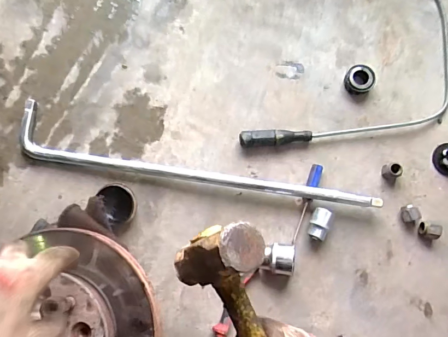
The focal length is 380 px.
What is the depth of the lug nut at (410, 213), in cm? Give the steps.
Edge pixels: (400, 214), (421, 215)
Real size ≈ 2.9 cm
Apparent size = sqrt((421 - 400)^2 + (215 - 214)^2) = 21 px
Depth = focal length * real size / apparent size = 380 * 2.9 / 21 = 52.5 cm
